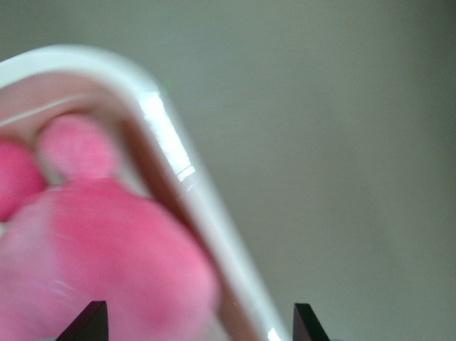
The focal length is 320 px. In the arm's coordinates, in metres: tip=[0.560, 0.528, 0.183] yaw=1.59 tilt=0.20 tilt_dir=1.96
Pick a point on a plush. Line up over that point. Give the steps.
Plush: pixel (84, 240)
Spot straight below the gripper: (194, 282)
Error right in the image ~ -0.069 m
Error up in the image ~ 0.031 m
Image right, in the arm's axes = (cos(yaw), sin(yaw)) = (cos(1.59), sin(1.59)) = (-0.019, 1.000)
Image up, in the arm's axes = (-sin(yaw), cos(yaw)) = (-1.000, -0.019)
Move = error right * image right + error up * image up = -0.069 * (-0.019, 1.000) + 0.031 * (-1.000, -0.019) = (-0.030, -0.070) m
Goal = tip + move = (0.560, 0.528) + (-0.030, -0.070) = (0.530, 0.458) m
Distance to move = sqrt((-0.030)**2 + (-0.070)**2) = 0.076 m
Already lined up (within 0.02 m)? 0.076 >= 0.02, so no
